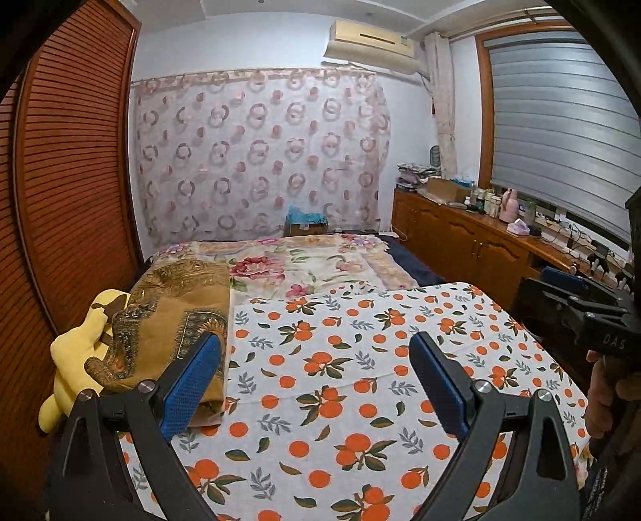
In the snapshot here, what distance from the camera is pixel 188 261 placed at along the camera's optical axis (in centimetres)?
41.2

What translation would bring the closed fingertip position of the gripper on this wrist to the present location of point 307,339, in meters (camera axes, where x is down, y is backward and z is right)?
(0.069, -0.225, -0.010)

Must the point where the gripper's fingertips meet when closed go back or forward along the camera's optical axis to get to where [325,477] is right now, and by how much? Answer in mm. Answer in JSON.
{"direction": "forward", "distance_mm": 44}

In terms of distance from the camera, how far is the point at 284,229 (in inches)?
84.18

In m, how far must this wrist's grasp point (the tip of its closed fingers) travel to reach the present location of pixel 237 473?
0.185

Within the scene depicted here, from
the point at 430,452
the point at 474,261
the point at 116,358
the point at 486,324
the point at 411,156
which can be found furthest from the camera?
the point at 411,156

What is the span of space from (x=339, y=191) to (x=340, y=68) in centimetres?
116.4

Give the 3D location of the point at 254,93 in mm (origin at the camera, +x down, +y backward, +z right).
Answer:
(-1427, -1600, -484)

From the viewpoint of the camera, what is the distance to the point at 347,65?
1611 mm

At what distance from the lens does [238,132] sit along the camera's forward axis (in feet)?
5.647

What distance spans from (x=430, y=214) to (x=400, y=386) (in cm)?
177.2

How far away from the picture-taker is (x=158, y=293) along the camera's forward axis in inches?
13.73

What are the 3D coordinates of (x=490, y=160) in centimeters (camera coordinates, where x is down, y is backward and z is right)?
(-87.2, -147.4, 141.7)

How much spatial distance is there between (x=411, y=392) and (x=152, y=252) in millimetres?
2379

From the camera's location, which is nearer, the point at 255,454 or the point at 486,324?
the point at 255,454

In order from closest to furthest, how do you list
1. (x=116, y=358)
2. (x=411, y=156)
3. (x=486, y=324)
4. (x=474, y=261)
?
1. (x=116, y=358)
2. (x=486, y=324)
3. (x=474, y=261)
4. (x=411, y=156)

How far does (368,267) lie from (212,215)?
1446mm

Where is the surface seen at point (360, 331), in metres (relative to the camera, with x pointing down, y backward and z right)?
(0.096, -0.369, 0.071)

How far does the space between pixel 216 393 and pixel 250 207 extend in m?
1.950

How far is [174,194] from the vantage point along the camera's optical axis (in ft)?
5.935

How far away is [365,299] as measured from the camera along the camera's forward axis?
0.445m

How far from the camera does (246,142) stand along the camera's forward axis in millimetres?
1775

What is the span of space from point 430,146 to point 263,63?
1757mm

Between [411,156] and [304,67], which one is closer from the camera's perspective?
[304,67]

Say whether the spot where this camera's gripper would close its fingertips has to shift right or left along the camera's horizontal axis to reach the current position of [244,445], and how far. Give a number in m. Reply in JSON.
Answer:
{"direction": "left", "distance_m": 0.072}

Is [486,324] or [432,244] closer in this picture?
[486,324]

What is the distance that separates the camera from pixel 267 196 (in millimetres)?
2007
